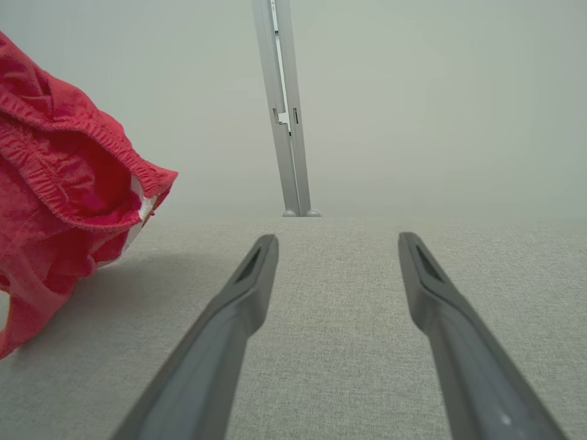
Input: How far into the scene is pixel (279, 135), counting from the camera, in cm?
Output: 74.7 cm
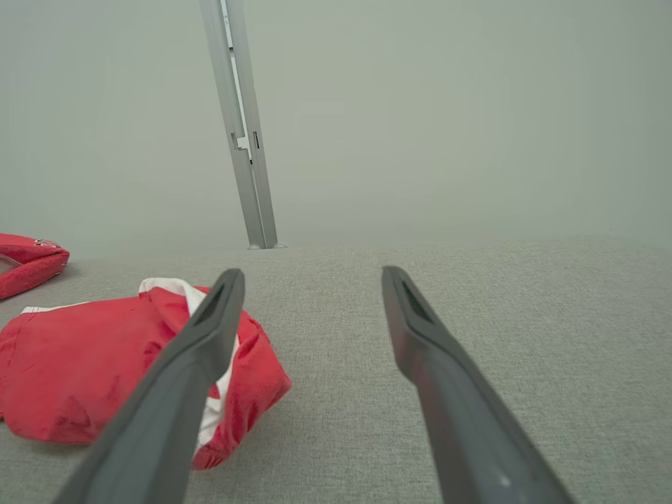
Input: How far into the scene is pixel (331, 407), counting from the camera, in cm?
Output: 24.7 cm
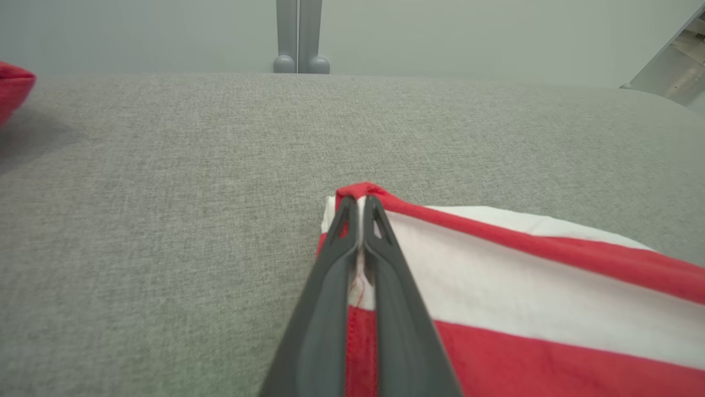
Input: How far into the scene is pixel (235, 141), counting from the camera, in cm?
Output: 15.6 cm
